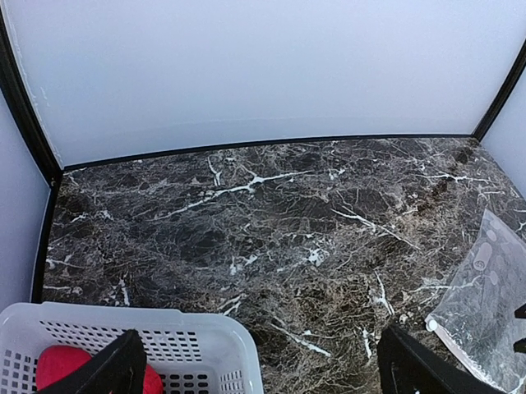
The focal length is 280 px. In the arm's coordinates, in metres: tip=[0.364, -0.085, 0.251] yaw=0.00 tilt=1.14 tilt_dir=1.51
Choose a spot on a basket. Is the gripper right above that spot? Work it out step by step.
Basket: pixel (201, 353)
Spot straight below the gripper: (241, 377)
Error right in the picture ≈ -0.038 m
Error up in the picture ≈ 0.028 m
Picture right, in the arm's axes = (cos(yaw), sin(yaw)) = (cos(0.00), sin(0.00)) = (1.000, 0.000)
Picture up, in the arm's axes = (-sin(yaw), cos(yaw)) = (0.000, 1.000)
Move = error right × picture right + error up × picture up = -0.038 × (1.000, 0.000) + 0.028 × (0.000, 1.000) = (-0.038, 0.028) m
Target = tip + move = (0.364, -0.085) + (-0.038, 0.028) = (0.326, -0.057) m
Length of the move = √((-0.038)² + 0.028²) = 0.047 m
Lined up (within 0.02 m)? 0.047 ≥ 0.02, so no
